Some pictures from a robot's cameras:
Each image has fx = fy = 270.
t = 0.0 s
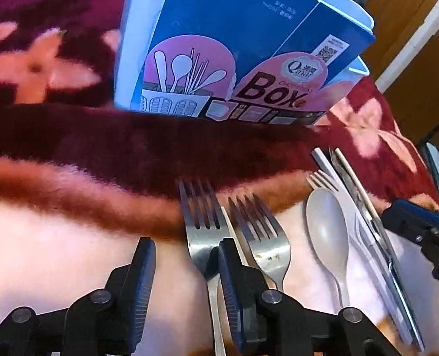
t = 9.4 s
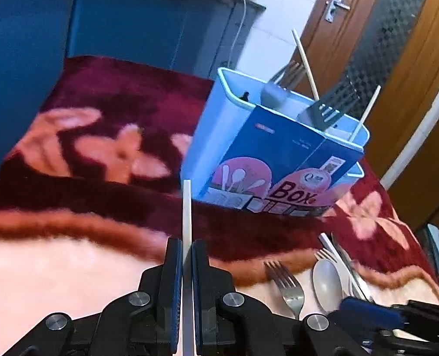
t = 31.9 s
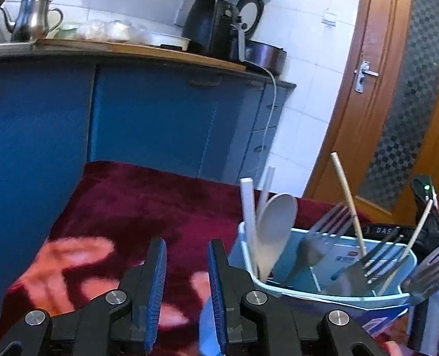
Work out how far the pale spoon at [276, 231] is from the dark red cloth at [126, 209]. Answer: 232 millimeters
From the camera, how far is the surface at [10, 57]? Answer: 277 millimeters
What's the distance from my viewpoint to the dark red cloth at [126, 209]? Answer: 342 millimeters
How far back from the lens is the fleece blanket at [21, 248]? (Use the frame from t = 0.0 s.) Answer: 98 millimeters
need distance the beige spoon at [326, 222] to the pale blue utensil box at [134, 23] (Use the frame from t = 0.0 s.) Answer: 163 millimeters
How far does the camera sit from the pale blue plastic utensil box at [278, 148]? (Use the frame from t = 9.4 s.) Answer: 208 millimeters
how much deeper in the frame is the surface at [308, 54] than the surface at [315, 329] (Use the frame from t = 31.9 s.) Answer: 1279 millimeters
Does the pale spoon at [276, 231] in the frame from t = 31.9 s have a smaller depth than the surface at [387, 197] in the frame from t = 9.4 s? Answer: Yes
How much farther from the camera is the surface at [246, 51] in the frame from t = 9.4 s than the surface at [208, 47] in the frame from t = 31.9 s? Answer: 487 millimeters
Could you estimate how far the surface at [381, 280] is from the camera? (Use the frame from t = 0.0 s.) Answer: 162 millimeters
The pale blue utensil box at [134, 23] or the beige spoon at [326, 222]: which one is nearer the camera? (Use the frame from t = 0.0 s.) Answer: The pale blue utensil box
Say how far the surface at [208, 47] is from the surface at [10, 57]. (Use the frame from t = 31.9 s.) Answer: 864 millimeters
